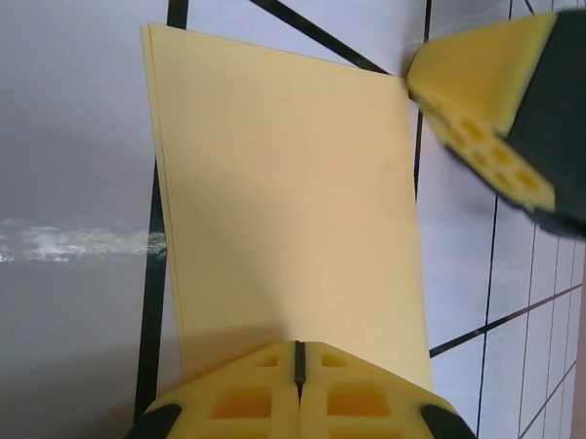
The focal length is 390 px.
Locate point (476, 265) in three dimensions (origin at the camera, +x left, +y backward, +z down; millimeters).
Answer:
(-94, -197, 24)

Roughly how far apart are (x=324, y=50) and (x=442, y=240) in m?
0.10

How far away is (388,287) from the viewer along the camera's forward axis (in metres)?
0.13

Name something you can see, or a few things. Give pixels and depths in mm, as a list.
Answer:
- pale-yellow rectangle (285, 189): 95 mm

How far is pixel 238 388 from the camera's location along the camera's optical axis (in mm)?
71

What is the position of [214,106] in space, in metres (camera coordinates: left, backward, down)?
(0.016, -0.079, -0.023)

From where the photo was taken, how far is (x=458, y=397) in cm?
19.1

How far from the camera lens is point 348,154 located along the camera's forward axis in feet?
0.37

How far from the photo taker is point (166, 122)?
0.07 m

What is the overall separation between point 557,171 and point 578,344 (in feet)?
1.81

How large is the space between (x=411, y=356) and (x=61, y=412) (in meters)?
0.12

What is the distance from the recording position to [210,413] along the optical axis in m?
0.06

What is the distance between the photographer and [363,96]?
116mm

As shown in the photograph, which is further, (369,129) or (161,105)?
(369,129)

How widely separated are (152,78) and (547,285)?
37.1cm

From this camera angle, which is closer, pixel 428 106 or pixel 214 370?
pixel 214 370

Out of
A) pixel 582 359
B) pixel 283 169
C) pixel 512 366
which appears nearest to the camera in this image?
pixel 283 169

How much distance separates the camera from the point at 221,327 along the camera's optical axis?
0.272ft
